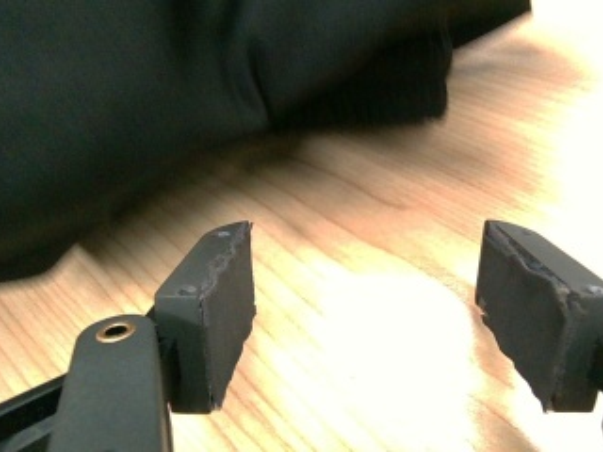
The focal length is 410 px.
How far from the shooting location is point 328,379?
0.112m

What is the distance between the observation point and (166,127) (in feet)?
0.367

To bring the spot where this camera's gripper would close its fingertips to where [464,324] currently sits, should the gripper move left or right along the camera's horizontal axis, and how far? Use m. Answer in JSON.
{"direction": "right", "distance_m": 0.028}

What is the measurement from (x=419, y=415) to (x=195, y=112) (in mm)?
99

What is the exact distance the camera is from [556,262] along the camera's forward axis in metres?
0.069

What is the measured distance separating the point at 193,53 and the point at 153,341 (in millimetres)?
76

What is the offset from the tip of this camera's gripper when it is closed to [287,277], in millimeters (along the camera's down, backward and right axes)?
(10, -20, -22)

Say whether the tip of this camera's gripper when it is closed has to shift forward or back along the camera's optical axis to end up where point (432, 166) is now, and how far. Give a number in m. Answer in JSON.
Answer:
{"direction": "forward", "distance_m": 0.031}

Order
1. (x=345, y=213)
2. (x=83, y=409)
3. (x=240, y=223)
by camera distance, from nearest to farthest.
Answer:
(x=83, y=409)
(x=240, y=223)
(x=345, y=213)

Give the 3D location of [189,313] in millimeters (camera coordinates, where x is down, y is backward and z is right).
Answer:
(14, -67, -18)

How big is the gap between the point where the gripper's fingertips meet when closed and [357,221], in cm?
2.7

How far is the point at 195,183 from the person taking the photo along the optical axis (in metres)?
0.162

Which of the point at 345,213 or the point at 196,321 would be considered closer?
the point at 196,321

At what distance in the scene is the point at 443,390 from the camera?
10.4 centimetres

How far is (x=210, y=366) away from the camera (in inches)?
2.74

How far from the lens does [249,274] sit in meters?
0.096

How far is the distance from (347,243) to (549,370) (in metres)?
0.076

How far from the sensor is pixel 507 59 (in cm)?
16.3

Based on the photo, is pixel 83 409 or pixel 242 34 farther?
pixel 242 34

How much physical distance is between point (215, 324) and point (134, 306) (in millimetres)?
76

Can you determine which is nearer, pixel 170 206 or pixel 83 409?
pixel 83 409

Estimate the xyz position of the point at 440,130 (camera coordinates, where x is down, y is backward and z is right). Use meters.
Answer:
(-0.036, -0.150, 0.052)

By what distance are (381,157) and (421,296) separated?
56 millimetres

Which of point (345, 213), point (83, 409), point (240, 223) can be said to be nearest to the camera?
point (83, 409)

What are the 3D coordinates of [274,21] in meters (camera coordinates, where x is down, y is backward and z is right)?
(-0.053, -0.107, -0.007)

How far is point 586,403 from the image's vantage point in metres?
0.063

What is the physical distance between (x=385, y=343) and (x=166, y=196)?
0.099 meters
